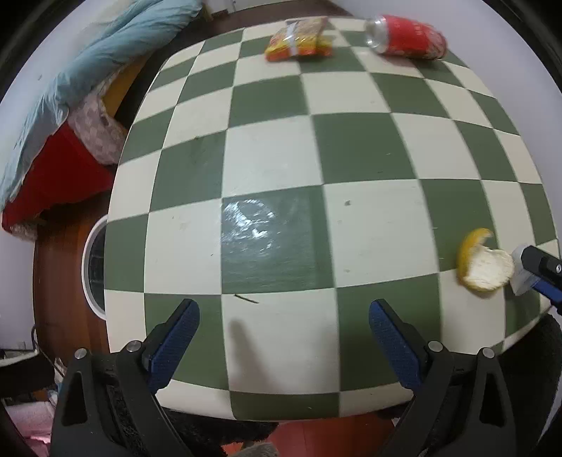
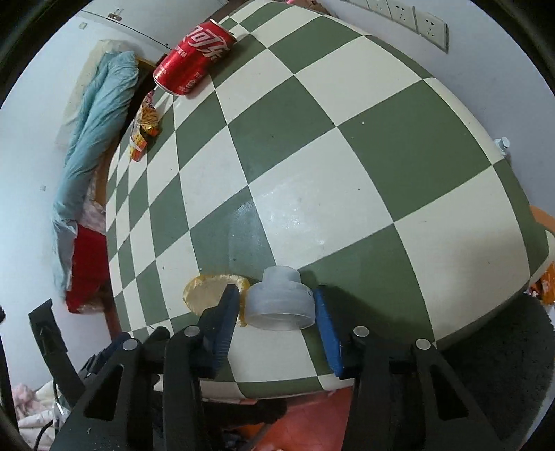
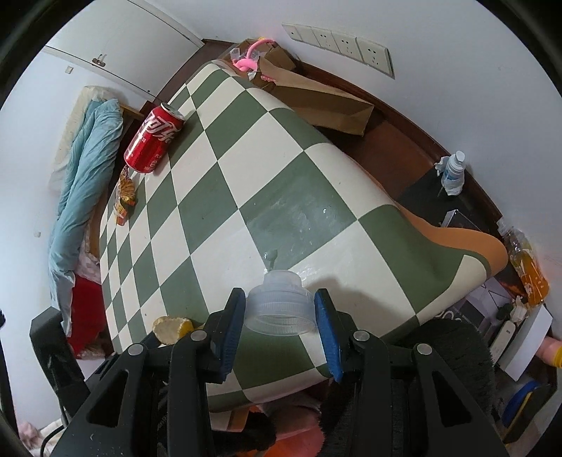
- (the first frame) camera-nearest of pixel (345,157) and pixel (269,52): Pixel (345,157)
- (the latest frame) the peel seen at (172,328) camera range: 7 inches
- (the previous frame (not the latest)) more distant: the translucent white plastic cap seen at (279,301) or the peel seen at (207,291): The peel
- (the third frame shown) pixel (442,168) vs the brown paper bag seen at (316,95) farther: The brown paper bag seen at (316,95)
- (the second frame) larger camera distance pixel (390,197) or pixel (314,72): Pixel (314,72)
